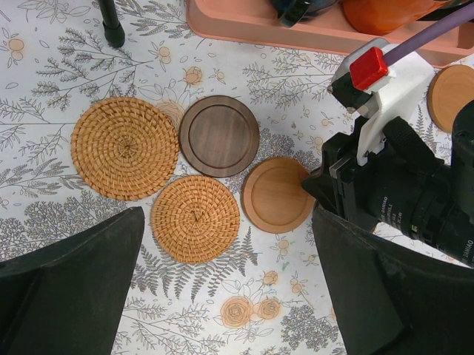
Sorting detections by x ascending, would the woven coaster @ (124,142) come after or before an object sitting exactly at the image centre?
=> Before.
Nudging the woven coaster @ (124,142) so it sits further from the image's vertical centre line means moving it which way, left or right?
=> Left.
